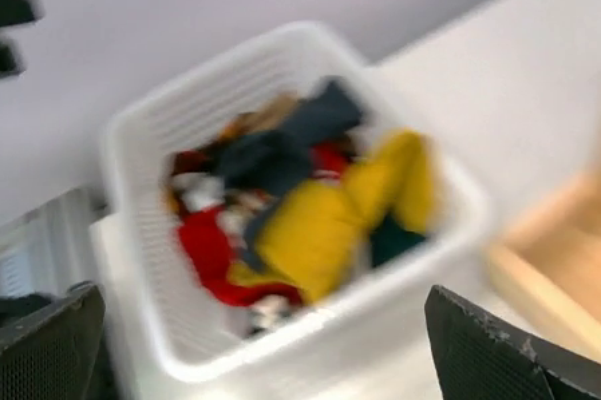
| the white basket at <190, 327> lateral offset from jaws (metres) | left by 0.067 |
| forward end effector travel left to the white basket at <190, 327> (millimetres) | 138 |
